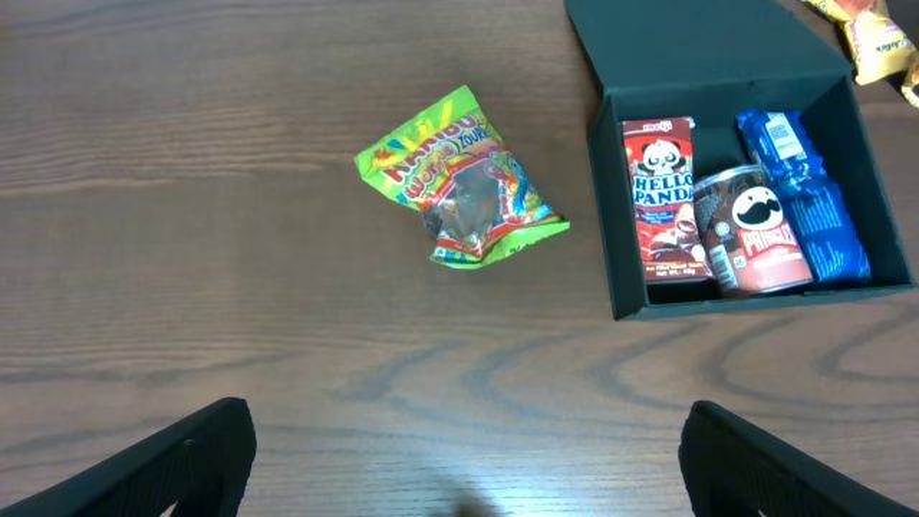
the blue packet distance from lens (inches): 15.7
real length of the small snack can at pixel (761, 266) (inches): 4.0
